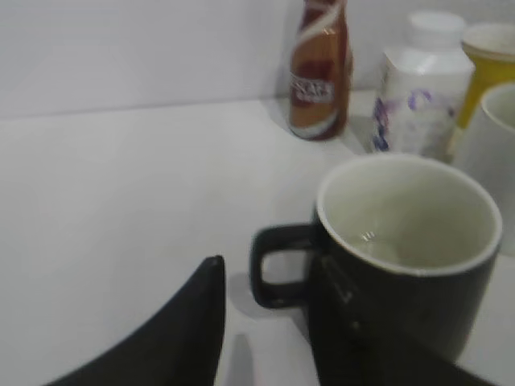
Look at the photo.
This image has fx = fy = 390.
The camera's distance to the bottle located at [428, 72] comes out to 28.2cm.
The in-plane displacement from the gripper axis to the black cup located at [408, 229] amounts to 8.2cm right and 3.4cm down.
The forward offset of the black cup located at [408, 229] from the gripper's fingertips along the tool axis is 9.9cm.
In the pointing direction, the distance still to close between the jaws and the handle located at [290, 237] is 6.4cm.
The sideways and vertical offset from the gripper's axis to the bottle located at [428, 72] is 11.7cm right and 4.2cm up.
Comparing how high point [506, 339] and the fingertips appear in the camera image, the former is lower.
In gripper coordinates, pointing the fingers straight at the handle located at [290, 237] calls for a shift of 1.3cm right and 2.0cm down.
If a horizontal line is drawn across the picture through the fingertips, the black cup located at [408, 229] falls above it.
